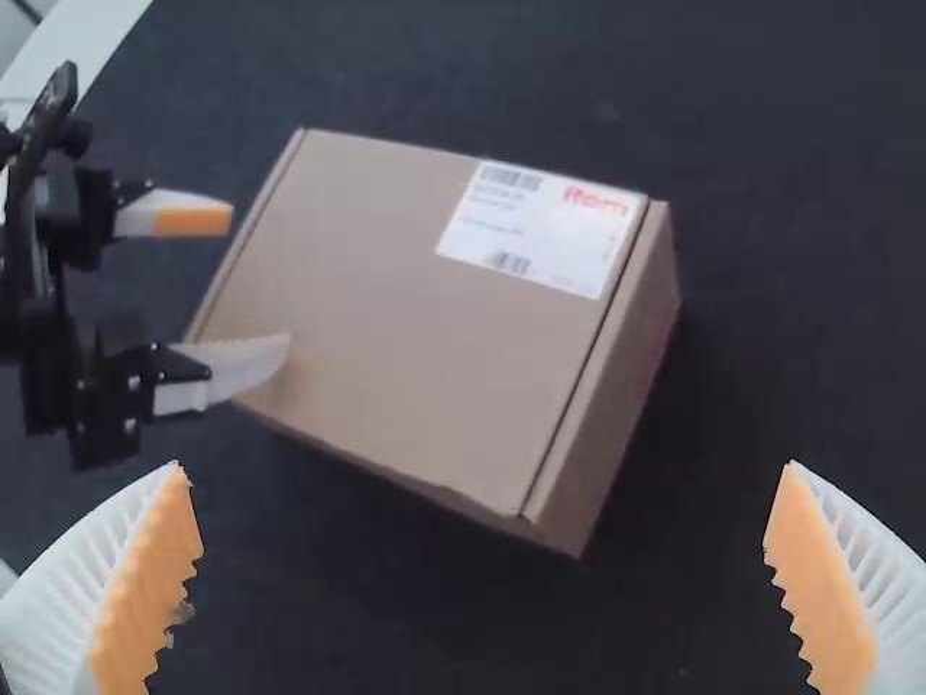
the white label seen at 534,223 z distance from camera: 29.0 cm
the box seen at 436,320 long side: 19.3 cm
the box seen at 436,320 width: 12.9 cm
